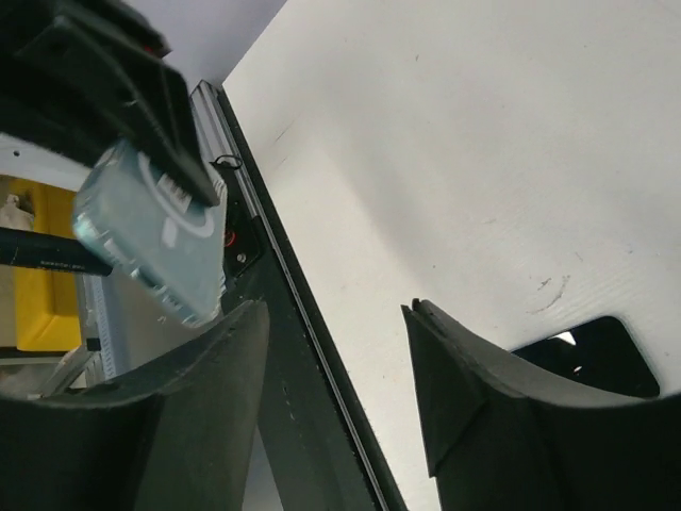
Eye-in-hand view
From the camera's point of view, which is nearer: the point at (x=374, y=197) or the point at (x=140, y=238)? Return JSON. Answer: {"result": "point at (x=140, y=238)"}
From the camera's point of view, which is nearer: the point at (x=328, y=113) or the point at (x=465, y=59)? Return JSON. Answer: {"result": "point at (x=465, y=59)"}
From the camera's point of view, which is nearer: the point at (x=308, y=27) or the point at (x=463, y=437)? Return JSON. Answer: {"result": "point at (x=463, y=437)"}
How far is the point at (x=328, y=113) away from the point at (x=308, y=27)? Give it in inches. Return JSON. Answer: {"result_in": 6.4}
